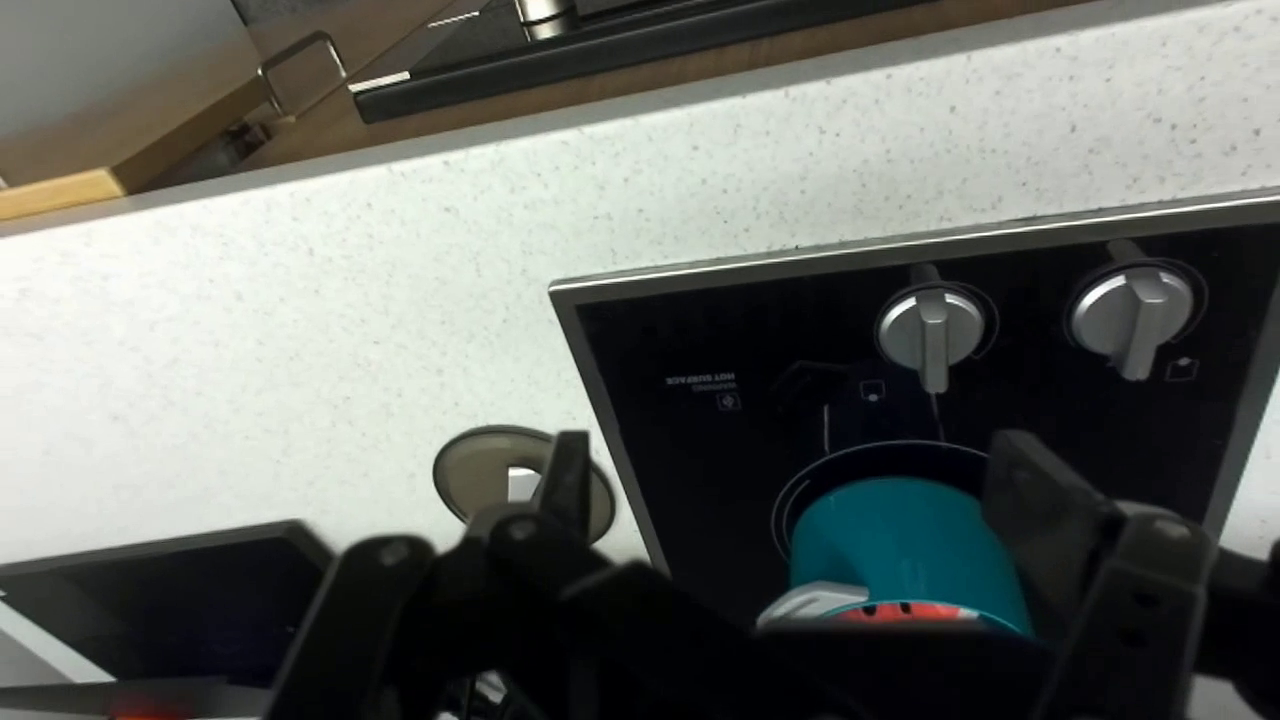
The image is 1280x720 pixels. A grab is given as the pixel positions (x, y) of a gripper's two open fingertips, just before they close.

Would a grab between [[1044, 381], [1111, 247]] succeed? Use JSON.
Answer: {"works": false, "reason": "slips"}

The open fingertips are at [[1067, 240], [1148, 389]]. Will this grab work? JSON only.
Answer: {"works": true}

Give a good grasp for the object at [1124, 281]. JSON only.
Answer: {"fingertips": [[1078, 272], [1176, 344]]}

